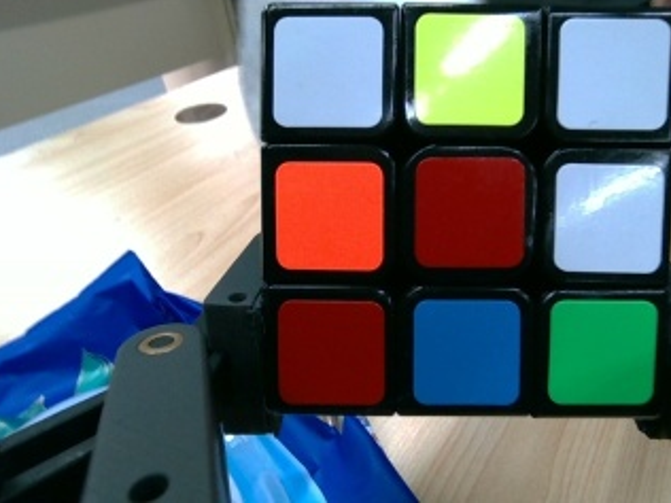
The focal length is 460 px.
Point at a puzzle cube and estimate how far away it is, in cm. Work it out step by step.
Position in the image: (470, 206)
Opposite edges: (263, 207), (669, 211)
Size in the image = √((669 - 263)² + (211 - 207)²) = 406 px
True size ≈ 6.3 cm
Distance from the camera = focal length · true size / size in the image = 460 · 6.3 / 406 = 7.1 cm
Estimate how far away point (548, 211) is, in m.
0.07
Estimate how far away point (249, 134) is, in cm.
39.9
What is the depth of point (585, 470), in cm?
16.5
